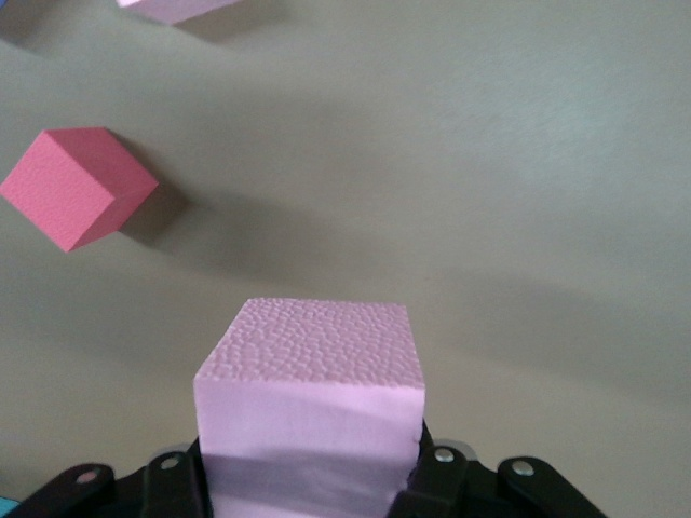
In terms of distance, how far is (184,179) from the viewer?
32.8 cm

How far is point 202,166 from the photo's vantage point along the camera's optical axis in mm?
322

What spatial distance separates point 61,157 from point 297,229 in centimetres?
16.5

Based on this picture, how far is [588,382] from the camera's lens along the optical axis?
0.355 meters

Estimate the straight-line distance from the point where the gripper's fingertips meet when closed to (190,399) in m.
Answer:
0.286

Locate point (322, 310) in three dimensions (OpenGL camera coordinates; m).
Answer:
(-0.009, -0.017, -0.145)

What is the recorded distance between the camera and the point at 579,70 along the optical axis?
276 mm

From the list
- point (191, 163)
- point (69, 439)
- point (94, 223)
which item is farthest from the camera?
point (69, 439)

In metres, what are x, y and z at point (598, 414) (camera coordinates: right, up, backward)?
(0.221, -0.136, -0.365)

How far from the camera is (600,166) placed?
0.969 feet

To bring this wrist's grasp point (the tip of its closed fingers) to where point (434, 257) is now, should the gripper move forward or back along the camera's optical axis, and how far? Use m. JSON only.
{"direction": "forward", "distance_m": 0.166}

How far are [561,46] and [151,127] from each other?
296 millimetres

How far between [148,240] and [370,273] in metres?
0.188

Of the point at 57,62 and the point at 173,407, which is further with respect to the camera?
the point at 173,407

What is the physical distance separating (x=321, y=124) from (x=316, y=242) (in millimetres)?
90

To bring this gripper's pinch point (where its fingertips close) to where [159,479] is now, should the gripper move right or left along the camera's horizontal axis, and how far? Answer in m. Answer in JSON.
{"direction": "left", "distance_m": 0.036}

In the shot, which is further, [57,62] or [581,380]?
[581,380]

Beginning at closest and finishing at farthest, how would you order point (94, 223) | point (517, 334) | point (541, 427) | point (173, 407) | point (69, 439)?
point (94, 223)
point (517, 334)
point (541, 427)
point (173, 407)
point (69, 439)

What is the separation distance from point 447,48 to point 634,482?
0.417 metres

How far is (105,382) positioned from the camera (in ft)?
1.324

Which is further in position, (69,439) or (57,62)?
(69,439)

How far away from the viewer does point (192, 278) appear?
35.6cm

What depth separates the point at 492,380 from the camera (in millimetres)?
362

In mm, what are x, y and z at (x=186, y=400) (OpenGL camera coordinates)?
(-157, -136, -402)

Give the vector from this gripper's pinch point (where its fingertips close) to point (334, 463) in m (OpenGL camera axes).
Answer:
(0.007, 0.006, 0.054)

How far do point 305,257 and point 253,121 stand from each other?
0.364 feet

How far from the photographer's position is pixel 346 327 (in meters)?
0.133
